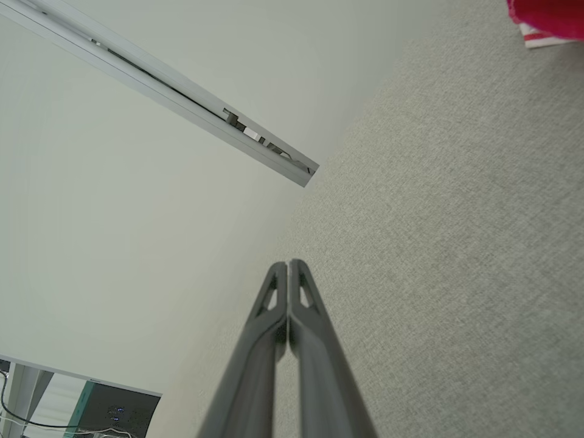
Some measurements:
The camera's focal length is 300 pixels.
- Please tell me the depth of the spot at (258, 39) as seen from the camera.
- 59.3 cm.
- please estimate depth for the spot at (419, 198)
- 21.9 cm.
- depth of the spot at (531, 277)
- 13.4 cm.
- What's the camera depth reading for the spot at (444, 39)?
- 30.9 cm.
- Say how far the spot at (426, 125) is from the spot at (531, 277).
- 16.1 cm.
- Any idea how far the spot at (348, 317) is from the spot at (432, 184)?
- 11.1 cm.
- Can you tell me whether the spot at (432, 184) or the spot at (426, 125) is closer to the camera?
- The spot at (432, 184).
